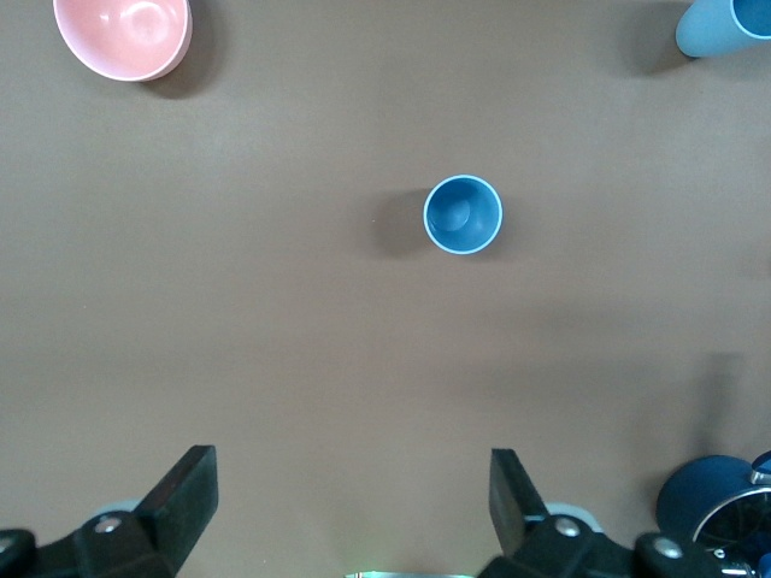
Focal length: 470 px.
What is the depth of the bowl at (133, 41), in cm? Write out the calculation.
True size ≈ 12.6 cm
Edge pixels: (65, 40), (189, 40)
Size in the image = 189 - 65 = 124 px
Distance = focal length * true size / size in the image = 470 * 12.6 / 124 = 47.8 cm
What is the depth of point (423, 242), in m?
0.57
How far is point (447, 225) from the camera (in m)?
0.57
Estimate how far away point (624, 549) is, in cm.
10.4
